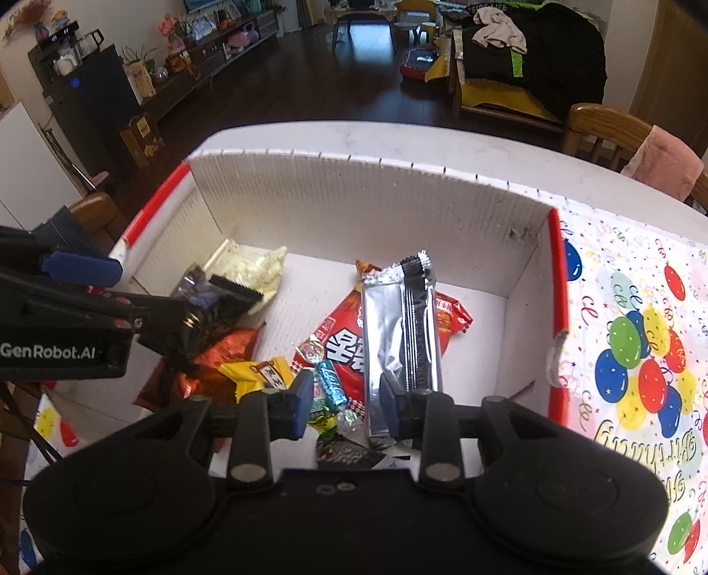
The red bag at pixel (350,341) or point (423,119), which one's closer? the red bag at pixel (350,341)
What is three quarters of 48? It is 36.
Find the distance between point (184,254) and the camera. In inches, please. 10.3 in
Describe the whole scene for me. An open box with a white inside and red edges sits on a table, holding a handful of wrapped snacks and sweets. Black gripper parts reach in from the bottom and left of the view, and a cover printed with colourful balloons lies on the table. Behind the table is a room with a dark floor, a long low cabinet and some chairs.
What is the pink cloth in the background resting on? The pink cloth is draped over the back of a wooden chair.
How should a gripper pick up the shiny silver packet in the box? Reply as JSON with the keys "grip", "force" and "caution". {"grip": "pinch it across its narrow width, near the middle", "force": "light", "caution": "avoid squeezing hard, as the contents may break or the wrapper may tear"}
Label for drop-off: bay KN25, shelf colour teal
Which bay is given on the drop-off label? Bay KN25
